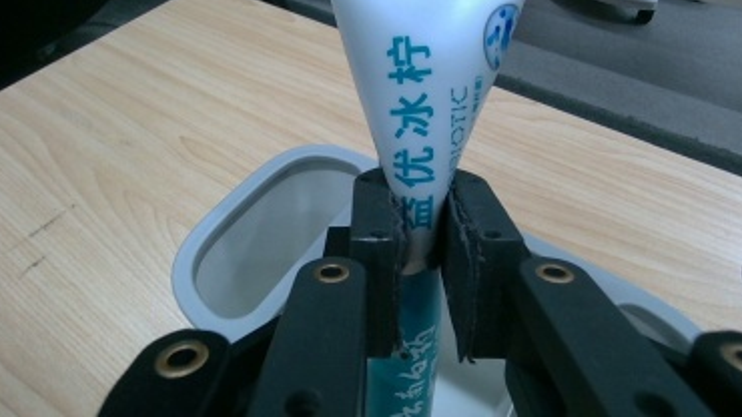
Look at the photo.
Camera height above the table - 23.1 centimeters
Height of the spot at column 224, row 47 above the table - 0.0 centimeters
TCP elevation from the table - 14.1 centimeters
